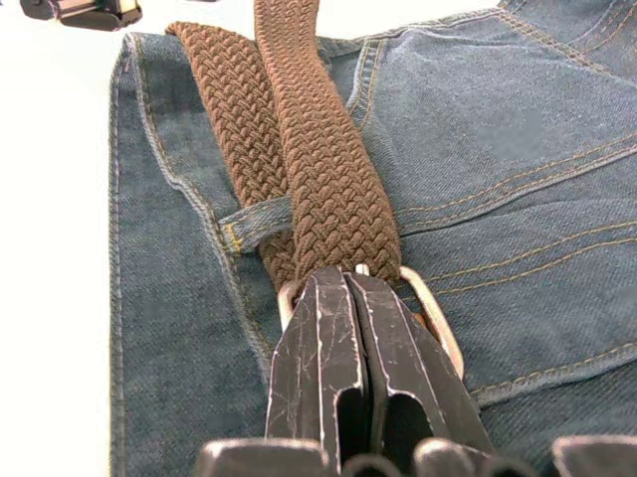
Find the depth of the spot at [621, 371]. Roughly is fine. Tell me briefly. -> About 10 centimetres from the camera.
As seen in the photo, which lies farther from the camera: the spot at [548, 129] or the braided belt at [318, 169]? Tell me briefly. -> The spot at [548, 129] is deeper.
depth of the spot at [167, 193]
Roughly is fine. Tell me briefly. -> Estimated at 14 centimetres.
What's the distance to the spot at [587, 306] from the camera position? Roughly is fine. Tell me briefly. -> 11 centimetres, roughly.
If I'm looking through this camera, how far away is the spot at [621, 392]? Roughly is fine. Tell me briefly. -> 9 centimetres, roughly.
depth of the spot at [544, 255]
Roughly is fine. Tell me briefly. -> The spot at [544, 255] sits about 12 centimetres away.
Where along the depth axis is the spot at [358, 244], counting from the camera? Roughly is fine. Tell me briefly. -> Looks like 11 centimetres.
